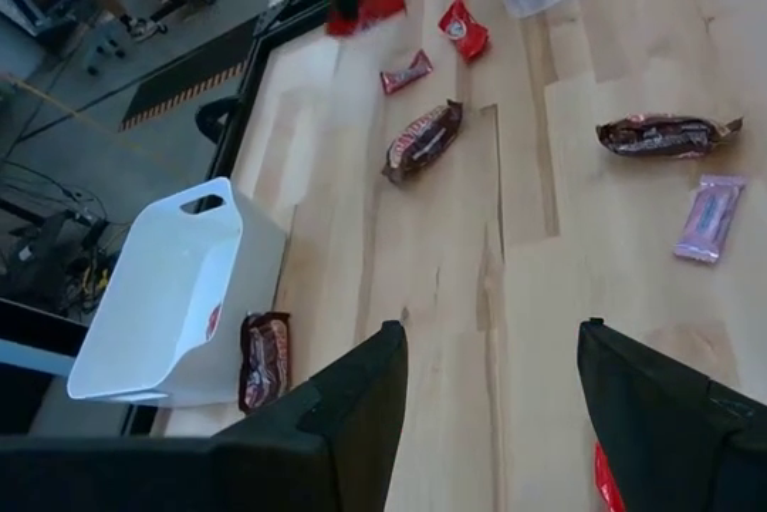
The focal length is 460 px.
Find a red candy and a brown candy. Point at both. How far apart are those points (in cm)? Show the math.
Red candy: at (396, 78), depth: about 50.0 cm
Brown candy: at (645, 134), depth: about 31.3 cm
Difference in the image plane: about 22.2 cm
Depth difference = 50.0 - 31.3 = 18.7 cm
Straight-line distance = sqrt(difference in the image plane^2 + depth difference^2) = sqrt(22.2^2 + 18.7^2) = 29.0 cm
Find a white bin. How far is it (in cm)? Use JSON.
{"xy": [195, 278], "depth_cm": 49.9}
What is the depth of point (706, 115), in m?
0.32
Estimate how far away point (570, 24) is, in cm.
42.8
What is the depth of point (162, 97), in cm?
328.5
